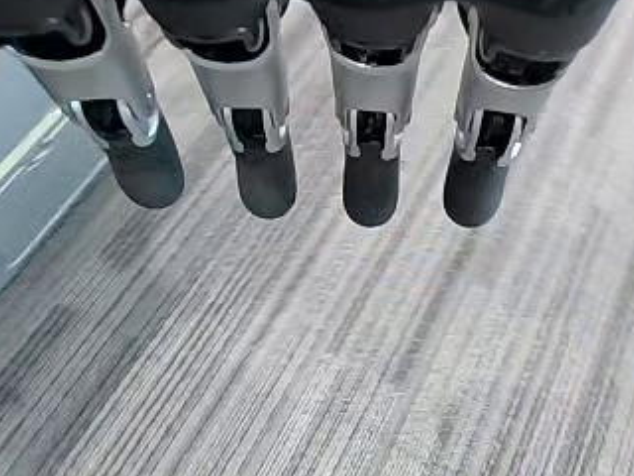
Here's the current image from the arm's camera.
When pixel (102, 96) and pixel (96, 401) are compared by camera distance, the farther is pixel (96, 401).
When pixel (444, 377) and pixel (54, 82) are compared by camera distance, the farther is pixel (444, 377).
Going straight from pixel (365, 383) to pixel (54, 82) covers 512 millimeters.
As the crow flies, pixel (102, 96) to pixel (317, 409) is 498 millimeters.
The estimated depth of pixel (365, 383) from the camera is 593 millimeters.
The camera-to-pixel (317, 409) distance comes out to 585 millimeters.
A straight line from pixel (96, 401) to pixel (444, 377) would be 309 millimeters long.
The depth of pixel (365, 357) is 600 millimeters.
